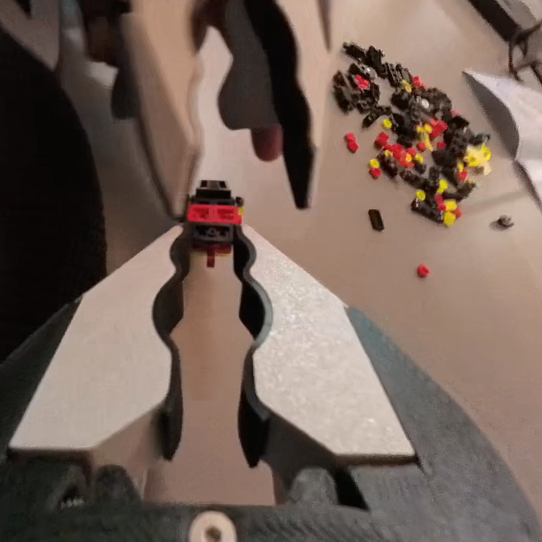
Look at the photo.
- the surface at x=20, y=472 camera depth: 56 millimeters
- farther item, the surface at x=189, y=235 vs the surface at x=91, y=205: the surface at x=91, y=205
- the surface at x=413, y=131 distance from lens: 365 millimeters
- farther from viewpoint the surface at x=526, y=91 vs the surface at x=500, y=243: the surface at x=526, y=91
